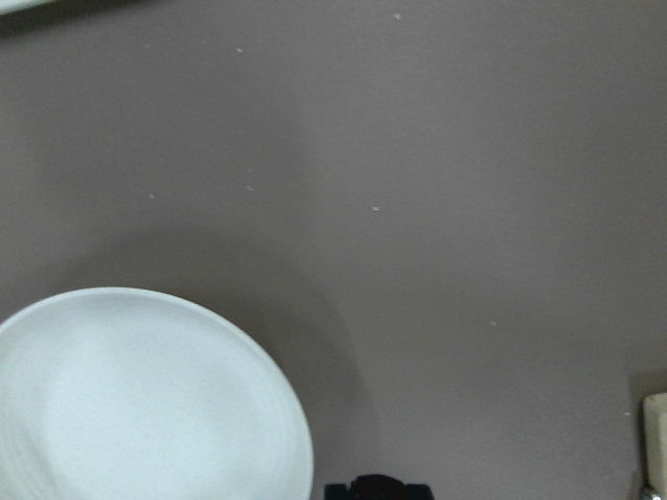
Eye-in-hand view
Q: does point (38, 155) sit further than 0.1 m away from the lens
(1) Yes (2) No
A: 1
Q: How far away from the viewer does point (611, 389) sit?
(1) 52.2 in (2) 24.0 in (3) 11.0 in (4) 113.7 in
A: 3
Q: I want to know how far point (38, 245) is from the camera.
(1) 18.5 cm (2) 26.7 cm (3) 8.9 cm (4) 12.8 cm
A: 2
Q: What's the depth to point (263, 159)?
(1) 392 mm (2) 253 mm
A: 2
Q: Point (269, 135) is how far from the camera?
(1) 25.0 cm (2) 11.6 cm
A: 1
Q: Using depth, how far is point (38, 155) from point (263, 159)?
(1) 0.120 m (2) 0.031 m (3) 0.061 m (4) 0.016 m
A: 1
